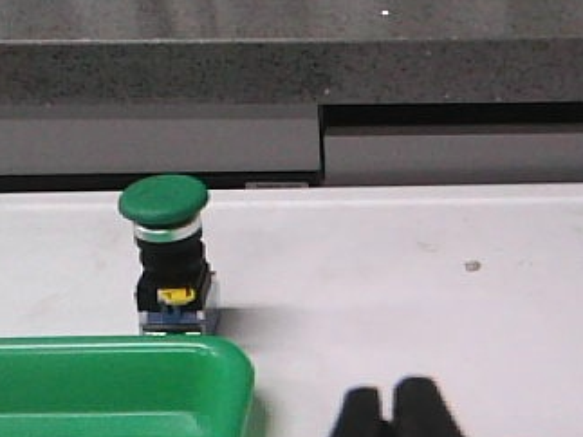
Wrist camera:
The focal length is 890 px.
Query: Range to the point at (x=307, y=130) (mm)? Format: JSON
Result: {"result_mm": 547}
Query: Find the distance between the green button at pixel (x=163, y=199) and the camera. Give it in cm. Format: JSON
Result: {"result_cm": 39.4}
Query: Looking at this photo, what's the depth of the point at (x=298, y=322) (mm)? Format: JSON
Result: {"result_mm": 437}
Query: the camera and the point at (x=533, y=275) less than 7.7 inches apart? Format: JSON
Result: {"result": false}
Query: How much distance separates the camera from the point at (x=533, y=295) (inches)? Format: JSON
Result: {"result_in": 17.5}
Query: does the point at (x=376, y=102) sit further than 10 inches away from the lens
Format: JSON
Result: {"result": true}
